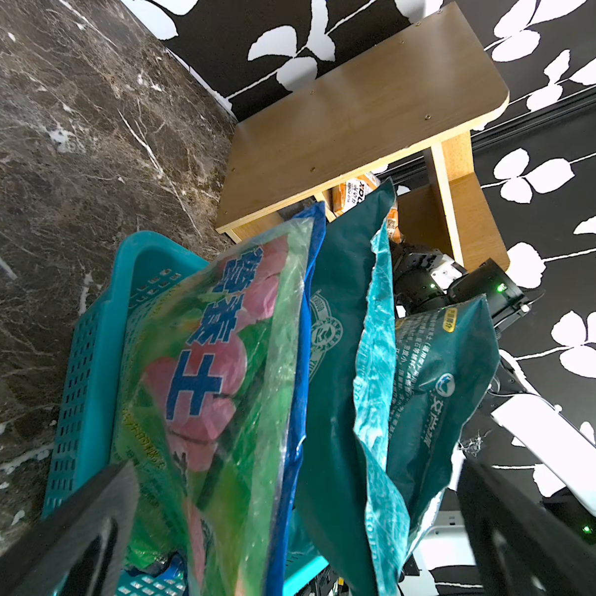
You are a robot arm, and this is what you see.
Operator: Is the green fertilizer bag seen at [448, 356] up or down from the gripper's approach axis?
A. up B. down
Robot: B.
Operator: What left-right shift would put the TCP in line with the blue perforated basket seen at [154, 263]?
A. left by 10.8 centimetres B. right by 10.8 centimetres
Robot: A.
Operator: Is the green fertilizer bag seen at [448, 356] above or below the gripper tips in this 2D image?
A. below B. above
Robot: B.
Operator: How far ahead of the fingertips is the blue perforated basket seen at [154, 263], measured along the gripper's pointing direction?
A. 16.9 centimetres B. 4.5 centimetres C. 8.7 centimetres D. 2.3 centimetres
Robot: A.
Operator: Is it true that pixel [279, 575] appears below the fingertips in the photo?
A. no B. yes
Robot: B.
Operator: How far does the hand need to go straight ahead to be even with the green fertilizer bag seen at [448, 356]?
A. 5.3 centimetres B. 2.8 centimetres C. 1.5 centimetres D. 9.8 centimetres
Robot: D.
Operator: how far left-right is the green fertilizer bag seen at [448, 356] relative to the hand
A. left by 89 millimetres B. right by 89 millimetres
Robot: B.
